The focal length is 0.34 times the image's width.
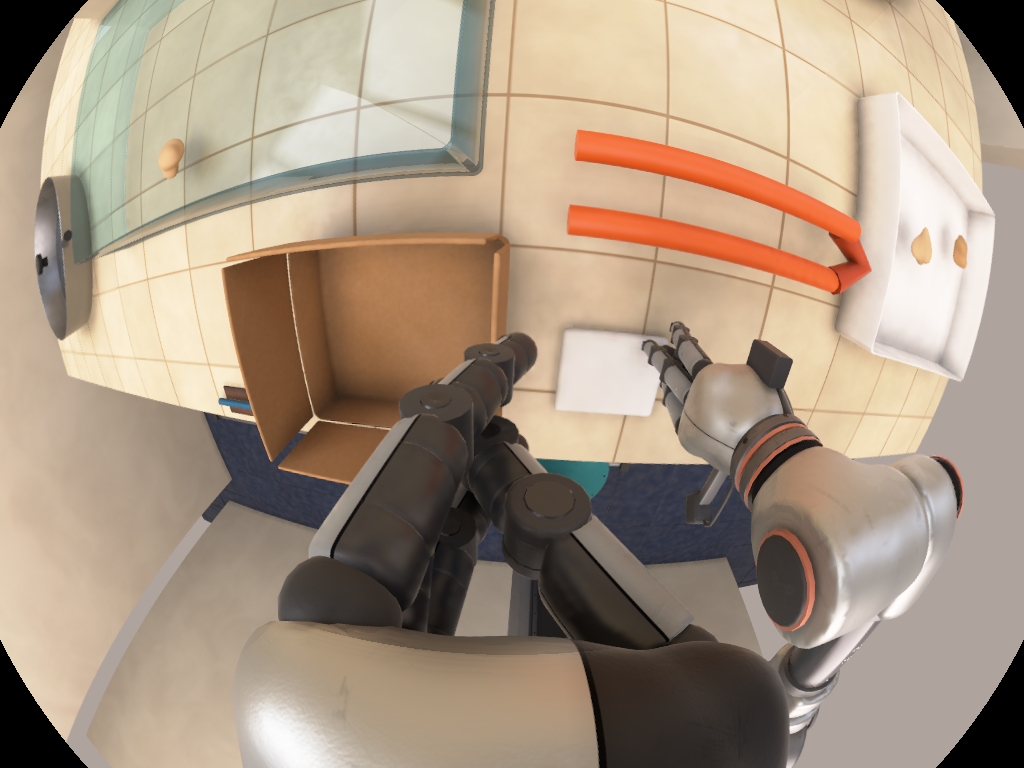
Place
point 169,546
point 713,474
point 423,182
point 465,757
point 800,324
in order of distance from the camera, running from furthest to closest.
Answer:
point 169,546
point 800,324
point 423,182
point 713,474
point 465,757

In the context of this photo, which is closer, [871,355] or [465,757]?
[465,757]

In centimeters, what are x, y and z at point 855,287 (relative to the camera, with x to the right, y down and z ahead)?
(44.2, -12.4, 27.3)

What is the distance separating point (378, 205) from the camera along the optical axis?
310 mm

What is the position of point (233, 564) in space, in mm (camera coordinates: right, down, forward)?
(-1805, 1170, 1499)

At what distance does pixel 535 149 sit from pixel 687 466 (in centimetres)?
159.3

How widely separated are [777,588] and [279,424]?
406 mm

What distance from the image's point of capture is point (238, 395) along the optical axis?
42.8 cm

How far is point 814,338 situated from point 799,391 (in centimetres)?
8.0

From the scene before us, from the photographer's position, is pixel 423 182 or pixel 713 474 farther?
pixel 423 182

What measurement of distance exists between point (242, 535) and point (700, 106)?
2.88m

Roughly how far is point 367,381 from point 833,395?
676 millimetres

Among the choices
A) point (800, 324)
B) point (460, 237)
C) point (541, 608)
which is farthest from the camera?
point (541, 608)

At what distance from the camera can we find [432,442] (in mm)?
65

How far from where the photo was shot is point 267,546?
67.13 inches

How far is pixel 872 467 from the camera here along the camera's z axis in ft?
0.32

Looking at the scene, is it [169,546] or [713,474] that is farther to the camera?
[169,546]

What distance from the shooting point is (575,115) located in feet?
0.85

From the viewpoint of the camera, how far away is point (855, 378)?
35.2 centimetres

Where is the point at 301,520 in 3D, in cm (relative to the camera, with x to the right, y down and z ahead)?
(-142.7, 92.5, 191.1)

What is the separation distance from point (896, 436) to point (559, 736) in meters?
0.90

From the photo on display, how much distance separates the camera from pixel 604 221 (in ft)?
0.80

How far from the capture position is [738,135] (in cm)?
24.4
